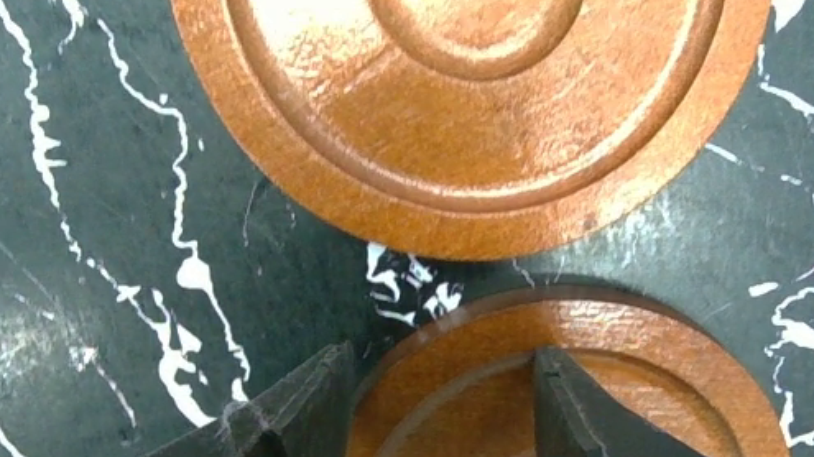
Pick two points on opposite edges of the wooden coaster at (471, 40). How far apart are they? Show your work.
Real size ≈ 10.2 cm
Edge pixels: (196, 68), (749, 68)
Size in pixels = 749 - 196 = 553 px
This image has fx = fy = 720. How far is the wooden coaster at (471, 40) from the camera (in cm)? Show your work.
Depth = focal length · real size / size in pixels = 720 · 10.2 / 553 = 13.3 cm
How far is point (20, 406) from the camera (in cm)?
15.8
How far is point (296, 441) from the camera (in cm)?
10.4
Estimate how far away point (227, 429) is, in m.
0.10
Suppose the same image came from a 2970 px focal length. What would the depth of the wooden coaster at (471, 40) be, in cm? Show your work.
Depth = focal length · real size / size in pixels = 2970 · 10.2 / 553 = 54.8 cm
